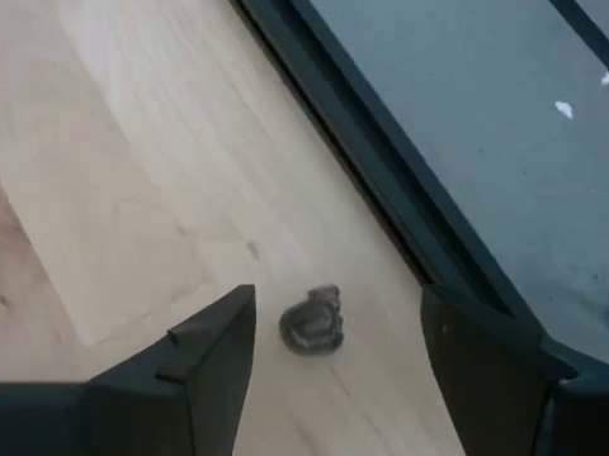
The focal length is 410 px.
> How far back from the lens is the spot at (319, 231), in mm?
156 mm
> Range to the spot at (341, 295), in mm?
151 mm
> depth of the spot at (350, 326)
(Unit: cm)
14.9 cm
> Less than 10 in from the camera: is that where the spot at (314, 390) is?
yes
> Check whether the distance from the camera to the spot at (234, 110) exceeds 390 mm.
no
